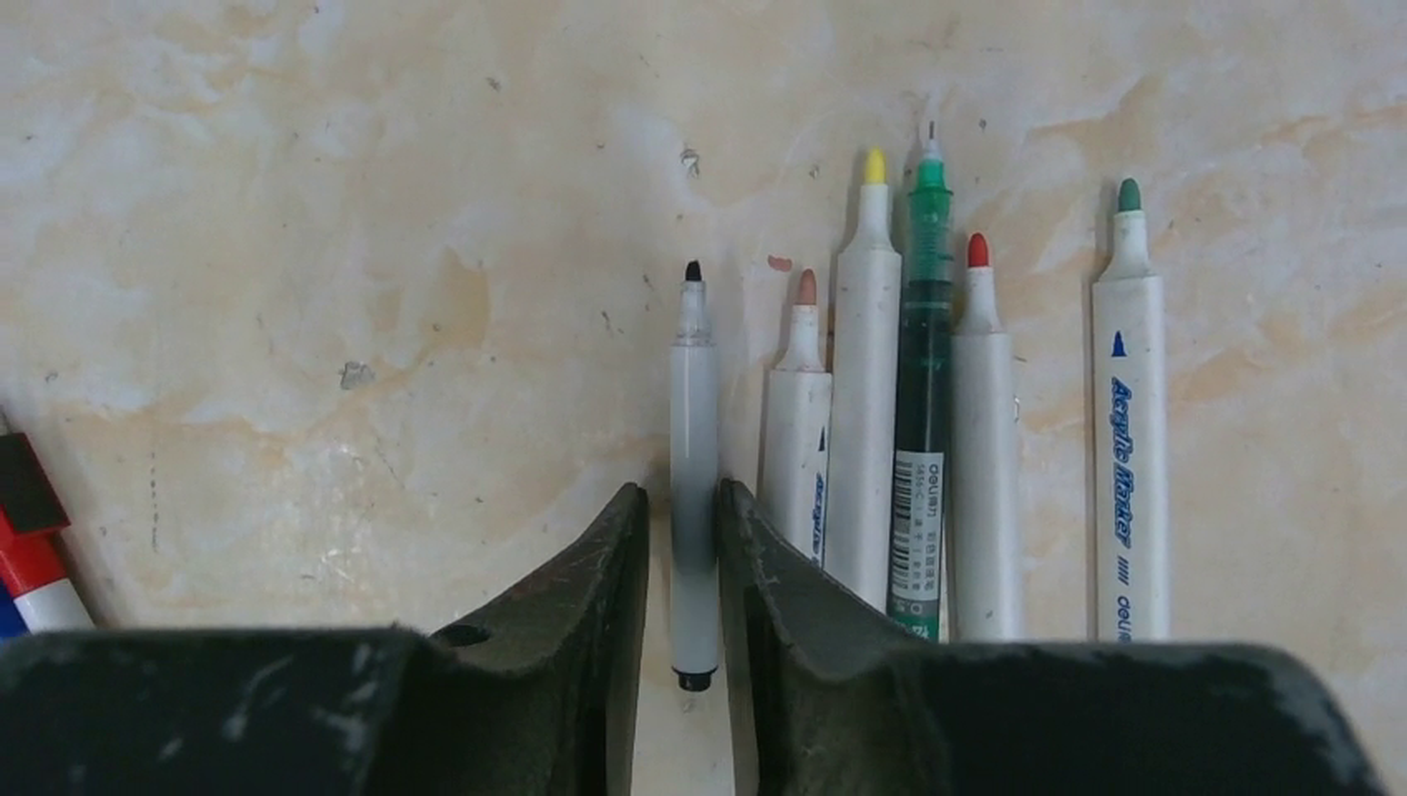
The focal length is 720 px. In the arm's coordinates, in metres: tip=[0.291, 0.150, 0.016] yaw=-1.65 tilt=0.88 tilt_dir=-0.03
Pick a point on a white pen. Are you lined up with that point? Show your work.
White pen: pixel (691, 355)
Where the gripper would land, going straight down: (684, 501)
Error right in the image ≈ 0.002 m
Error up in the image ≈ 0.030 m
Image right, in the arm's axes = (cos(yaw), sin(yaw)) = (cos(-1.65), sin(-1.65)) = (-0.079, -0.997)
Image up, in the arm's axes = (-sin(yaw), cos(yaw)) = (0.997, -0.079)
Move = error right × image right + error up × image up = 0.002 × (-0.079, -0.997) + 0.030 × (0.997, -0.079) = (0.030, -0.004) m
Target = tip + move = (0.291, 0.150) + (0.030, -0.004) = (0.321, 0.146) m
Distance to move = √(0.030² + (-0.004)²) = 0.030 m
Lined up (within 0.02 m)? 0.030 ≥ 0.02, so no
